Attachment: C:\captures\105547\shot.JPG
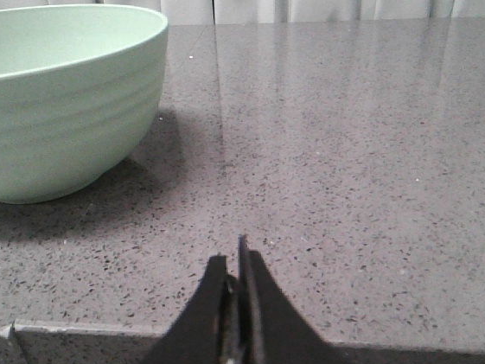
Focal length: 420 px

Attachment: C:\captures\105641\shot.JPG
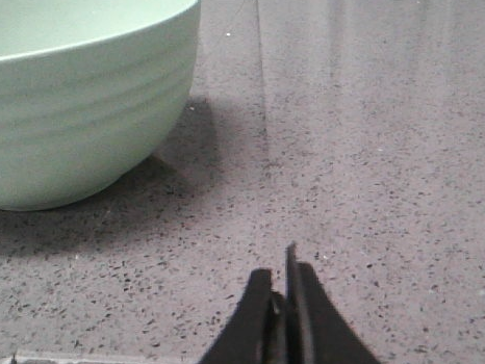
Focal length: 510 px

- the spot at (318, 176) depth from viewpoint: 11.5 inches
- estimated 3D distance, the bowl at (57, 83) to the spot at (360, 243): 5.8 inches
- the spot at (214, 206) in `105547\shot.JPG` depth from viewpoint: 10.4 inches
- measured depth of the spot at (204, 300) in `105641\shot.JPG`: 8.5 inches
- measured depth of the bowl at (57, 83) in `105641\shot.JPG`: 8.0 inches
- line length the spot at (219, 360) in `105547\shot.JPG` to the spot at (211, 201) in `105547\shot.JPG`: 7.9 inches
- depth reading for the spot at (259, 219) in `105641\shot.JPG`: 10.3 inches
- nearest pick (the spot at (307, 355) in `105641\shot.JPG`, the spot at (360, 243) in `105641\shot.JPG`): the spot at (307, 355) in `105641\shot.JPG`
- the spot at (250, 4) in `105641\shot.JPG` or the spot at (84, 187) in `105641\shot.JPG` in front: the spot at (84, 187) in `105641\shot.JPG`
